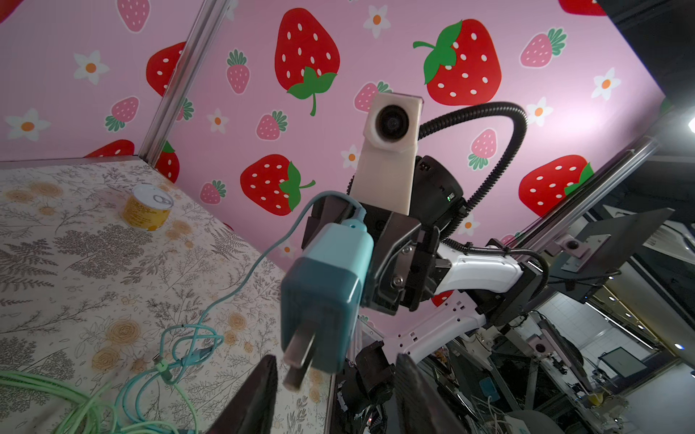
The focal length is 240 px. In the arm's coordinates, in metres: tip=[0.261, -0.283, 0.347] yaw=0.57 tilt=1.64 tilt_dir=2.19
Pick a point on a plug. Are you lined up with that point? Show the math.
Plug: at (323, 297)
Spot straight below the gripper: below the image
Offset right in the image: about -0.022 m
Offset up in the image: about -0.001 m
Image right, in the arm's axes = (cos(yaw), sin(yaw)) = (cos(0.57), sin(0.57)) = (0.842, 0.540)
Image up, in the arm's axes = (-sin(yaw), cos(yaw)) = (-0.540, 0.842)
Move = offset right * image right + offset up * image up = -0.022 * (0.842, 0.540) + (-0.001) * (-0.540, 0.842) = (-0.018, -0.013) m
New position = tip + move = (0.261, -0.283) + (-0.018, -0.013) = (0.243, -0.296) m
Distance to move = sqrt((-0.018)^2 + (-0.013)^2) = 0.022 m
Lined up (within 0.02 m)? 0.022 >= 0.02, so no
